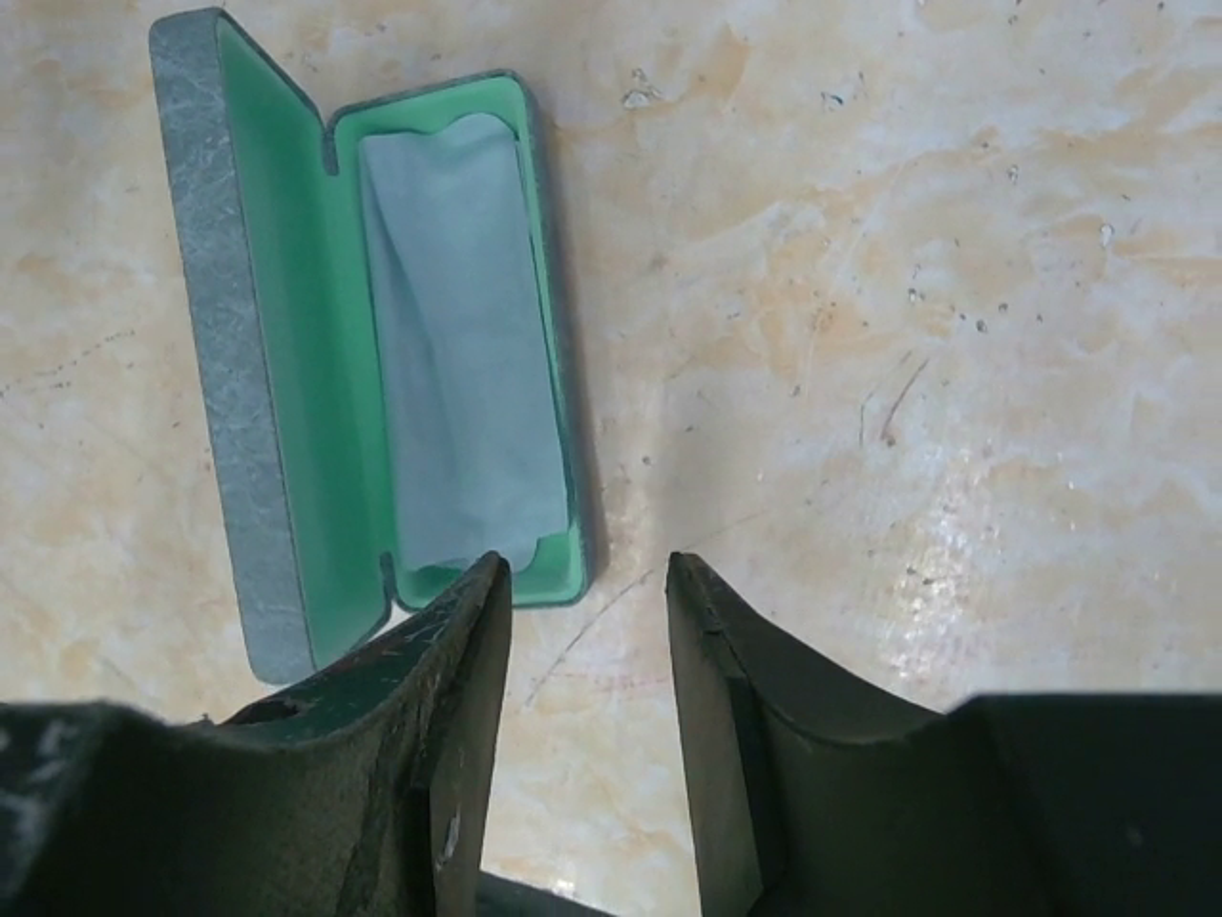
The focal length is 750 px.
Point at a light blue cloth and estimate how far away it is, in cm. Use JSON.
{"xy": [478, 467], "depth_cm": 24.4}
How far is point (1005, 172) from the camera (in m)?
0.208
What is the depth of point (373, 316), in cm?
23.4
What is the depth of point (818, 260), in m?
0.220
